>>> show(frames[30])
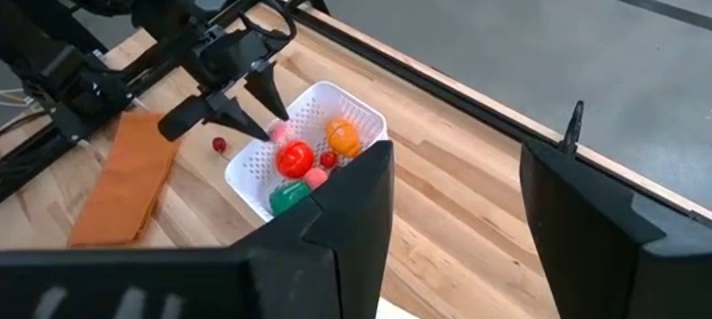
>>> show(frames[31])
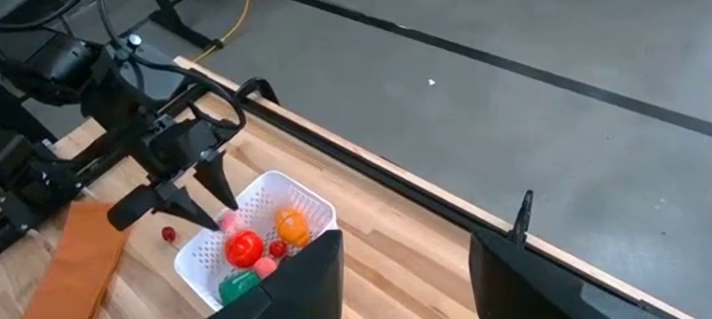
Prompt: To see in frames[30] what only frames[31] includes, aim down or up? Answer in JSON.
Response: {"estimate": "up"}

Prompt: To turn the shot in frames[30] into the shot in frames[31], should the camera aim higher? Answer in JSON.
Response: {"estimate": "yes"}

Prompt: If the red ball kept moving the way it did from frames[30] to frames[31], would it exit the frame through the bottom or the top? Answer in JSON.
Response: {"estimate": "the bottom"}

